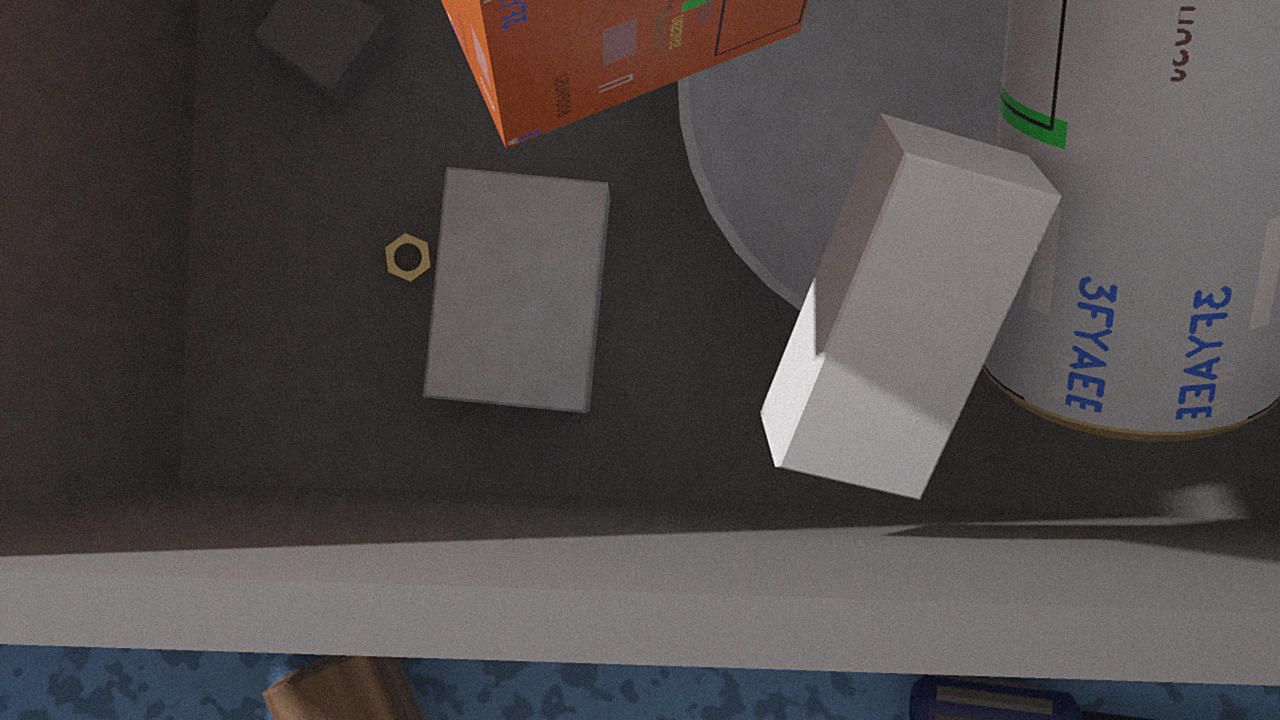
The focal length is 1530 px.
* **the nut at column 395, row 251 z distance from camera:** 46.5 centimeters
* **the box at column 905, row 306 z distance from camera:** 33.4 centimeters
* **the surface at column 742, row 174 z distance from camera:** 44.8 centimeters
